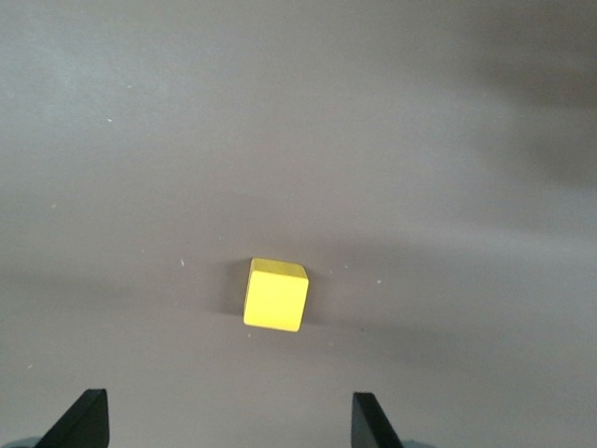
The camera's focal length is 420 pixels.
hmm, the small yellow block near (278, 284)... left of my hand or right? -> right
Along the approach direction, how far must the gripper still advance to reach the small yellow block near (278, 284) in millimetres? No need to be exact. Digits only. -> 192
The small yellow block near (278, 284) relative to the end effector axis, up/down, as seen from the wrist camera in millimetres? No need to be exact. -> up by 9
